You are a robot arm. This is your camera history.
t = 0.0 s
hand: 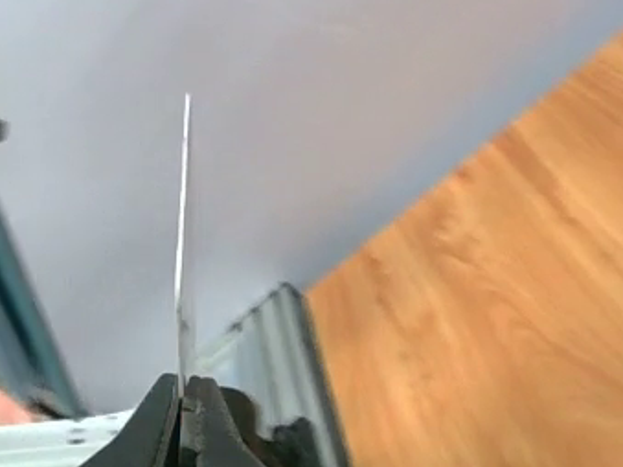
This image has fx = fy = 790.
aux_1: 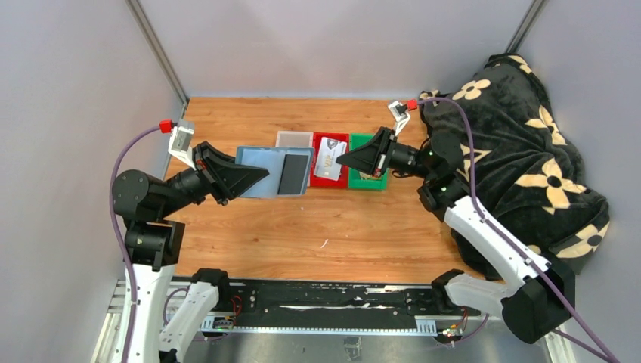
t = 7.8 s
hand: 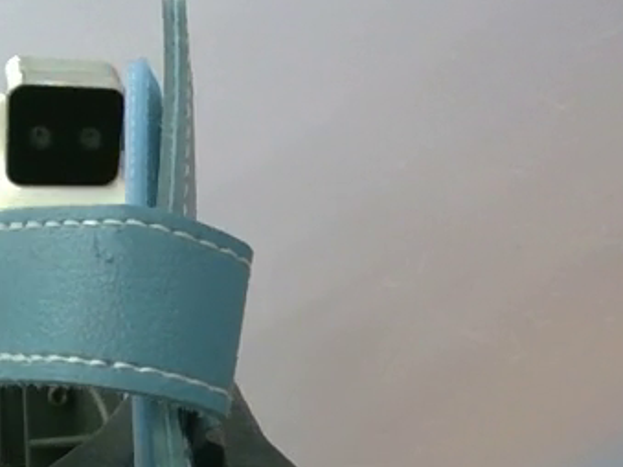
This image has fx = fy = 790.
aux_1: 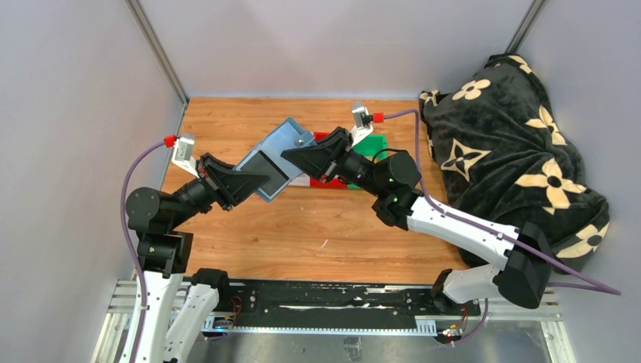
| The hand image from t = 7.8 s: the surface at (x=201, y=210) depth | 67 cm |
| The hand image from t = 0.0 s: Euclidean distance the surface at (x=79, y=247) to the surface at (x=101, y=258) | 3 cm |
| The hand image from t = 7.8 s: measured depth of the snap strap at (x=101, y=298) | 9 cm |
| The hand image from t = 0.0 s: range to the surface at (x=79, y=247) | 82 cm |
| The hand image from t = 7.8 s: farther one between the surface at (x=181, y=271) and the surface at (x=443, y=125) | The surface at (x=443, y=125) |
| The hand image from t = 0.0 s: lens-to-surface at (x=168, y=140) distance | 78 cm |
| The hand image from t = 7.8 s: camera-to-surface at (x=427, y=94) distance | 65 cm |
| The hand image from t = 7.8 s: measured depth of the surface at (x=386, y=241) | 68 cm |
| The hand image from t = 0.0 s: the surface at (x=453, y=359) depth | 64 cm |
